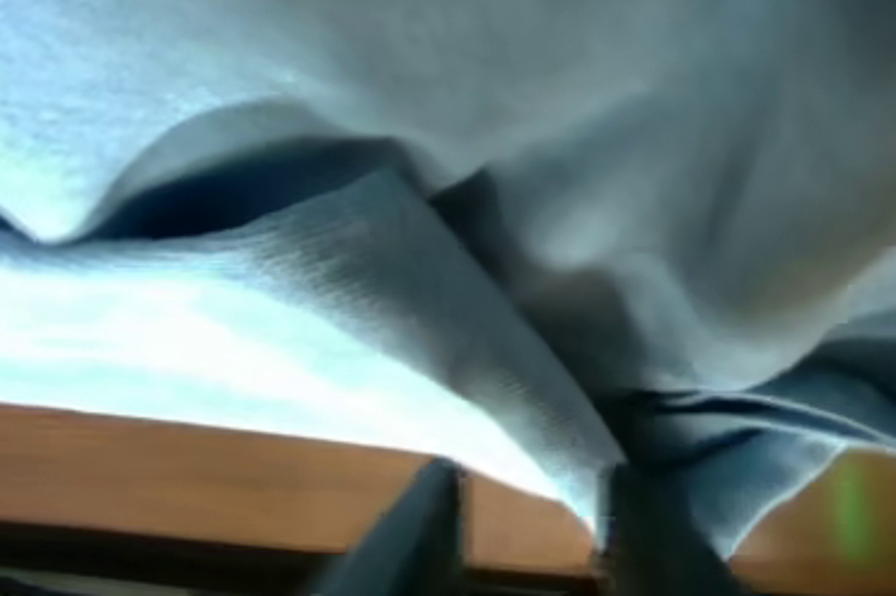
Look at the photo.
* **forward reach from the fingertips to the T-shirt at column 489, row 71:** 6 mm
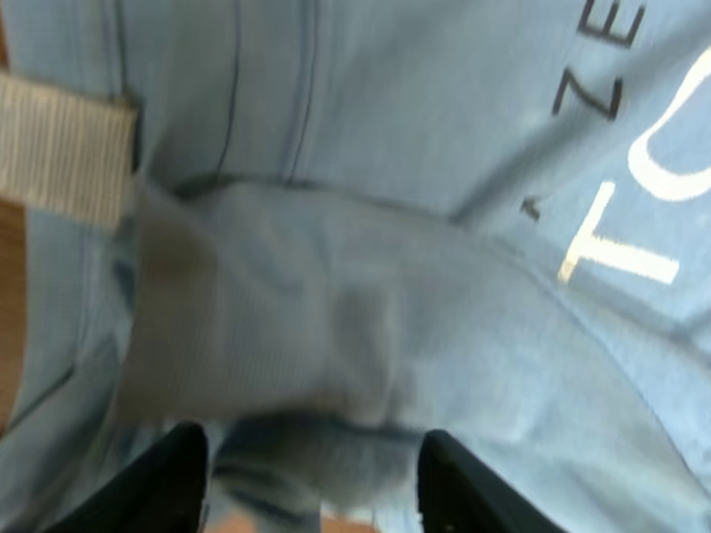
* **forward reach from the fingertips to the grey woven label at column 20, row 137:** 40 mm
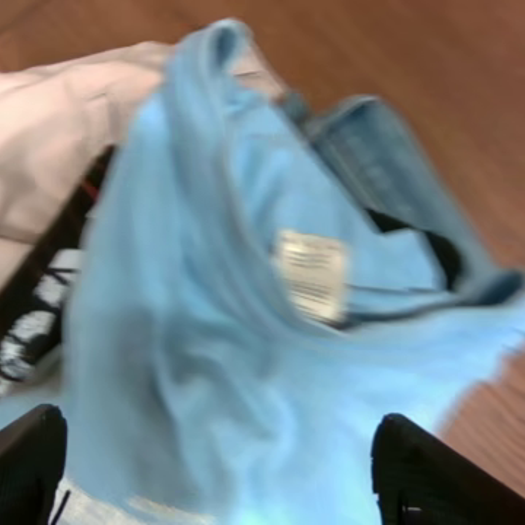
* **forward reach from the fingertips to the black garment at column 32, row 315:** 124 mm
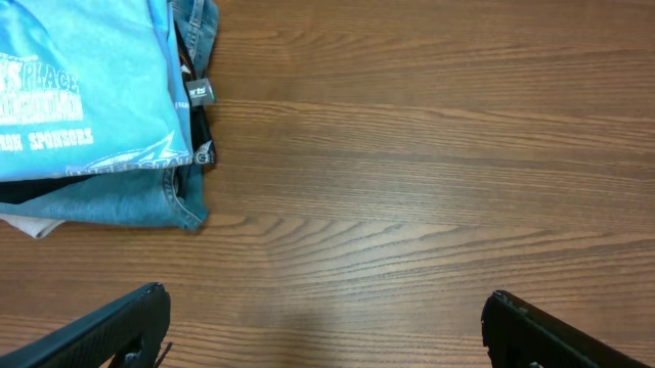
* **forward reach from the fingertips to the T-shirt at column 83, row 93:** 210 mm
